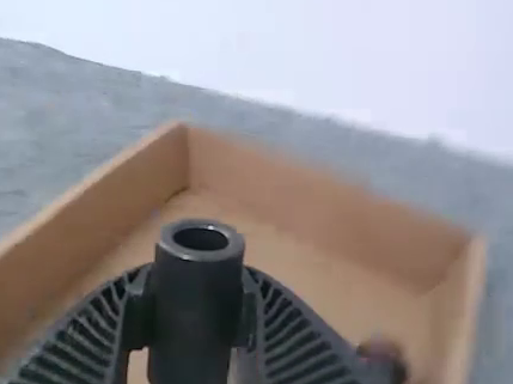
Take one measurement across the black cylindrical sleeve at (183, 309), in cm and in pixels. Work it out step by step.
Real span ≈ 1.9 cm
Endpoints: (148, 309), (241, 311)
Span in pixels = sqrt((241 - 148)^2 + (311 - 309)^2) = 93 px
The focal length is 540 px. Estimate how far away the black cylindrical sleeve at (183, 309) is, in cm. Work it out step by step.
Distance from the camera = focal length * real span / span in pixels = 540 * 1.9 / 93 = 11.0 cm
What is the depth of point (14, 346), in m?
0.208
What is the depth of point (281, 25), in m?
0.367
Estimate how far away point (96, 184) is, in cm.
22.7
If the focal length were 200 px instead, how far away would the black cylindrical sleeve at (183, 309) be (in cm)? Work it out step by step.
Distance from the camera = focal length * real span / span in pixels = 200 * 1.9 / 93 = 4.1 cm
